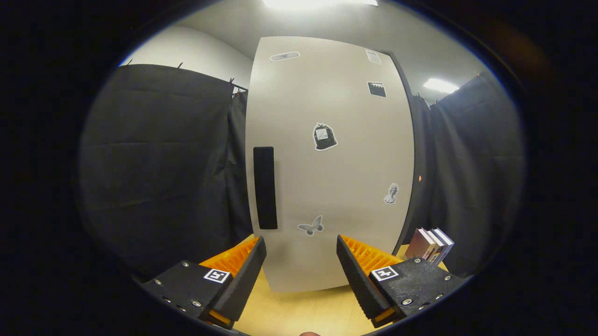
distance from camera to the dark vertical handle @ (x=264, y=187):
20.6 cm
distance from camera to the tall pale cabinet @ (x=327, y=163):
20.9 cm
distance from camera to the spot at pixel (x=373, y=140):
20.4 cm
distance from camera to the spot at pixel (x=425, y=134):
85.5 cm
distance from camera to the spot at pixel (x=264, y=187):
20.6 cm
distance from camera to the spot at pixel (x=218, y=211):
94.8 cm
